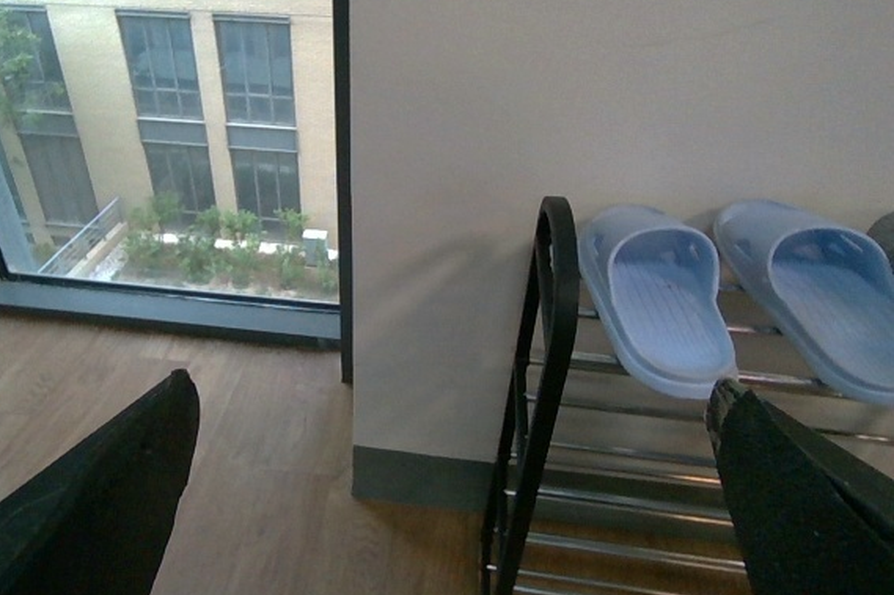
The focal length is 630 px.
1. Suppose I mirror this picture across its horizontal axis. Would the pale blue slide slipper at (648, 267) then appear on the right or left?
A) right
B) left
A)
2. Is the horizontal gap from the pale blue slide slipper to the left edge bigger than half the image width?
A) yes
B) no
A)
